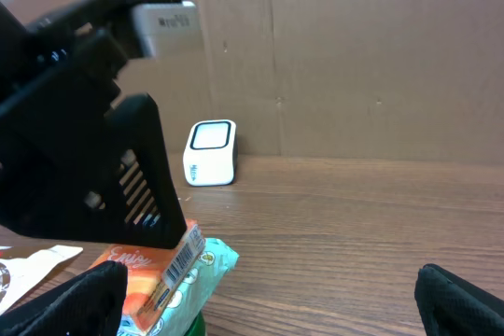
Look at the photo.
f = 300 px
gap between jaw tips and the packet near (15, 267)?
(A) 22.3 cm
(B) 40.2 cm
(C) 72.4 cm
B
Looking at the gripper, is the orange tissue pack near (158, 266) off to its left or its right?
(A) right
(B) left
B
How far should the end effector advance along its axis to be level with the orange tissue pack near (158, 266)?
(A) 3.6 cm
(B) 7.0 cm
B
